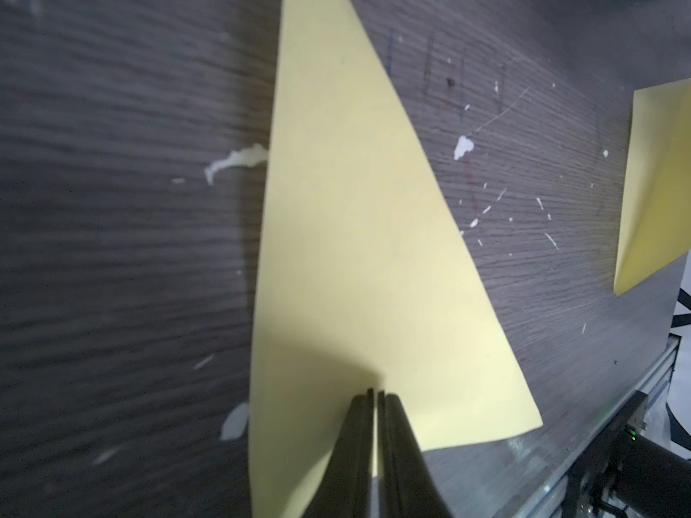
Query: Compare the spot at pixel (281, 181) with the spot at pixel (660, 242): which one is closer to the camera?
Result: The spot at pixel (281, 181) is the nearer one.
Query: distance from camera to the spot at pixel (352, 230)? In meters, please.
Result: About 0.081 meters.
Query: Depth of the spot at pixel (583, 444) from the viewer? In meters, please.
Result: Approximately 0.246 meters.
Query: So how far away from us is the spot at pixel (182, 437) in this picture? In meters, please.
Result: Close to 0.070 meters.
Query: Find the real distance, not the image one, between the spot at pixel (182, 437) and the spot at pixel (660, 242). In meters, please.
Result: roughly 0.302 meters
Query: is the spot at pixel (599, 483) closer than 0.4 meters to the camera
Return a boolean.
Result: True
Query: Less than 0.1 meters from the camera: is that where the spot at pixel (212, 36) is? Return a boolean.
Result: True
